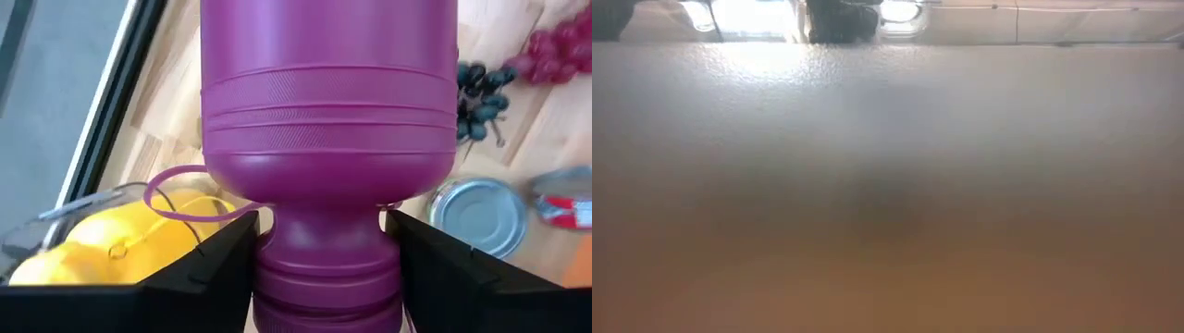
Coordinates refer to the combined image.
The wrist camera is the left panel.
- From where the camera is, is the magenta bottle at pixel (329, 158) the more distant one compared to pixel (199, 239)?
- No.
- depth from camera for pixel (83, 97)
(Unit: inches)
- 48.2 in.
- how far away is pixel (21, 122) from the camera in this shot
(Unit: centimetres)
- 126.9 cm.
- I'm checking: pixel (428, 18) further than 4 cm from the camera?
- Yes.
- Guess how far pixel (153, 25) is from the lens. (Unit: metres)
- 0.324 m.
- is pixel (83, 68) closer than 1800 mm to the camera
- Yes.
